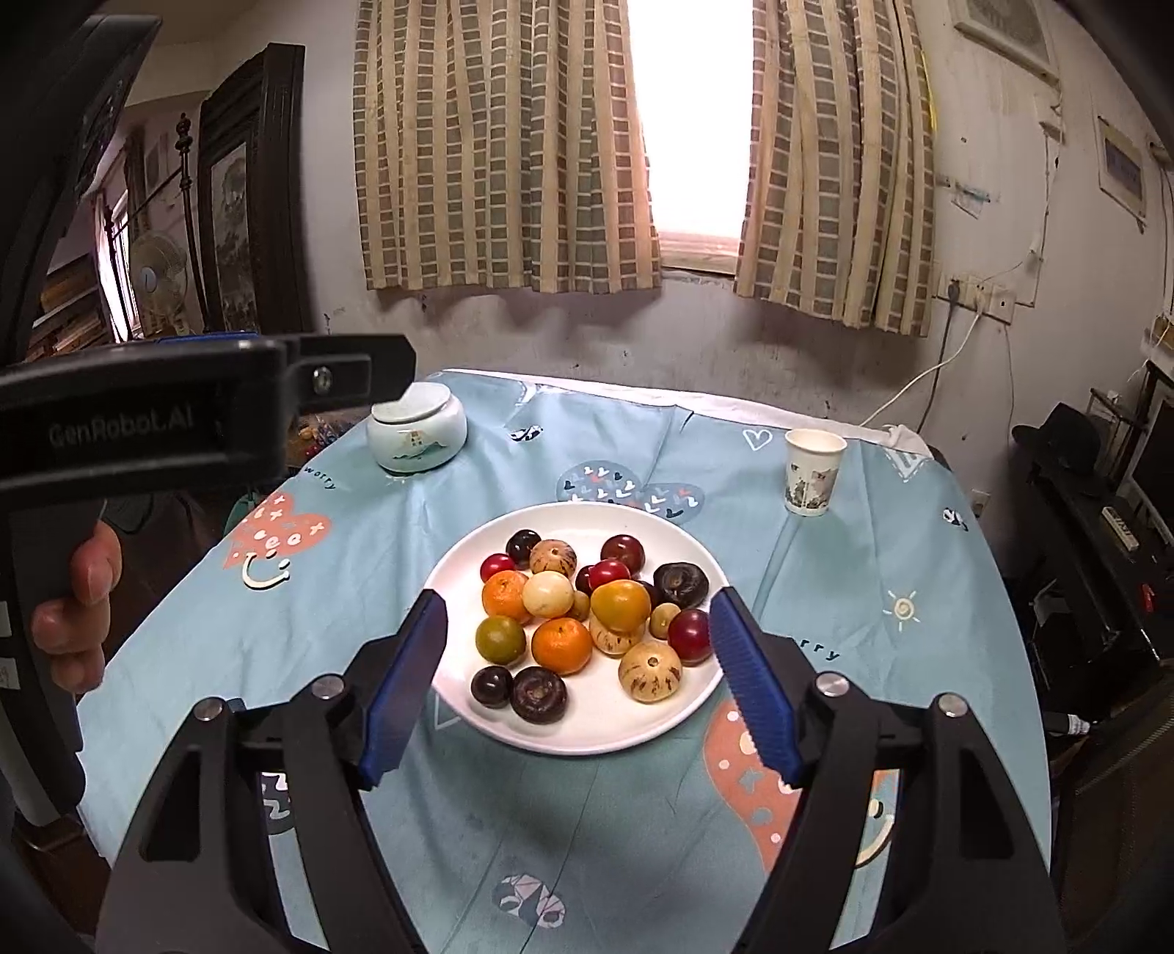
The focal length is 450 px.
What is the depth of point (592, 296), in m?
1.118
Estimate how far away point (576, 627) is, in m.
0.320
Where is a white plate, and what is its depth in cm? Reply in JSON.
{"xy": [605, 720], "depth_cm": 28.9}
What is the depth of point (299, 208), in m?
1.158
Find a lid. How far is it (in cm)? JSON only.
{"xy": [422, 398], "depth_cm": 54.9}
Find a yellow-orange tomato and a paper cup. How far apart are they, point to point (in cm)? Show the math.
Yellow-orange tomato: at (560, 643), depth: about 31.1 cm
Paper cup: at (813, 452), depth: about 42.6 cm
Difference across the image: about 29.6 cm
Depth difference = 42.6 - 31.1 = 11.5 cm
Total distance = sqrt(difference across the image^2 + depth difference^2) = sqrt(29.6^2 + 11.5^2) = 31.8 cm
